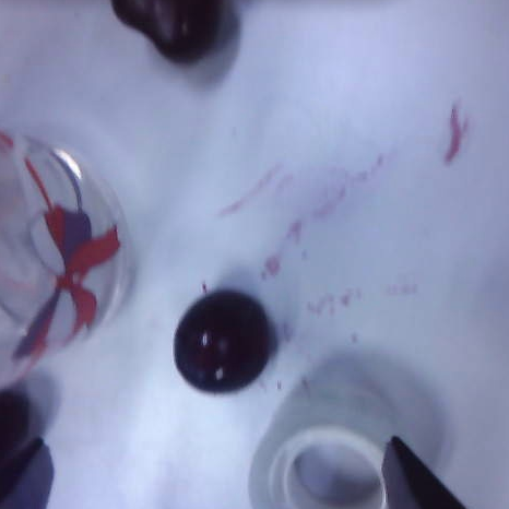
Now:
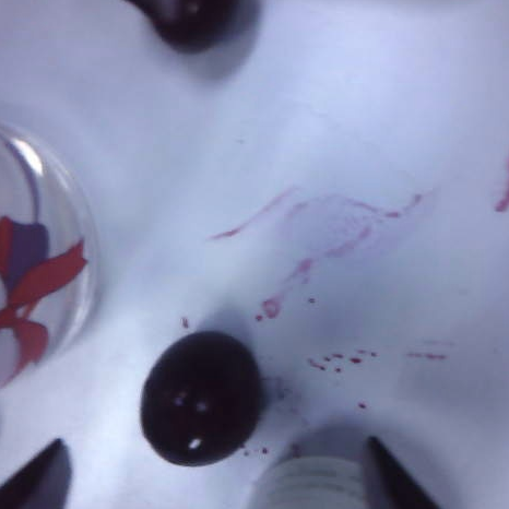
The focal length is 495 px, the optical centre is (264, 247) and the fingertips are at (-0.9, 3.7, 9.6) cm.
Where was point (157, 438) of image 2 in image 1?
[189, 371]
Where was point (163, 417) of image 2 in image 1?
[192, 354]
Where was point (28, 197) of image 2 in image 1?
[73, 192]
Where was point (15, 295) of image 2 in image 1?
[71, 264]
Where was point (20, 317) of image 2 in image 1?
[75, 282]
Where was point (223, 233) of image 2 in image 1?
[227, 208]
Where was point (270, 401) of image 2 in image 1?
[278, 343]
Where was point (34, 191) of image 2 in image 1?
[76, 188]
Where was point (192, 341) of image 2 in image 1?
[211, 298]
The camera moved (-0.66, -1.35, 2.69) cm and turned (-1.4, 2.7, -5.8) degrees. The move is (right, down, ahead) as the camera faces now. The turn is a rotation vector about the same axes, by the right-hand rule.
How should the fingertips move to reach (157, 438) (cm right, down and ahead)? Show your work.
In image 1: (189, 371)
Lens distortion: small
Without the rotation = (189, 371) rotated by (1.4, -2.7, 5.8) degrees = (154, 350)
Parallax in y = 350 - 438 = -88 px
Pixels from centre = 350 - 247 = 103 px
Depth = (focal length * move down - pixels from centre * move ahead) / parallax = (495 * (-1.35) - 103 * 2.69) / (-88) = (-668.25 - 277.07) / (-88) = -945.32 / (-88) = 10.7 cm
Right of the camera = (x - centre x) * depth / focal length = (157 - 264) * 10.7 / 495 = -2.3 cm
Down from the camera = (y - centre y) * depth / focal length = (438 - 247) * 10.7 / 495 = 4.1 cm
From the fingertips = (right, down, depth) - fingertips = (-2.3, 4.1, 10.7) - (-0.9, 3.7, 9.6) = (-1.4, 0.4, 1.1) cm
Is that point where the fingertips would close? maybe
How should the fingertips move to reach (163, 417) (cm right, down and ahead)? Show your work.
In image 1: (192, 354)
Lens distortion: small
Without the rotation = (192, 354) rotated by (1.4, -2.7, 5.8) degrees = (159, 333)
Parallax in y = 333 - 417 = -84 px
Pixels from centre = 333 - 247 = 86 px
Depth = (focal length * move down - pixels from centre * move ahead) / parallax = (495 * (-1.35) - 86 * 2.69) / (-84) = (-668.25 - 231.34) / (-84) = -899.59 / (-84) = 10.7 cm
Right of the camera = (x - centre x) * depth / focal length = (163 - 264) * 10.7 / 495 = -2.2 cm
Down from the camera = (y - centre y) * depth / focal length = (417 - 247) * 10.7 / 495 = 3.7 cm
From the fingertips = (right, down, depth) - fingertips = (-2.2, 3.7, 10.7) - (-0.9, 3.7, 9.6) = (-1.3, 0.0, 1.1) cm
Is that point where the fingertips would close? maybe
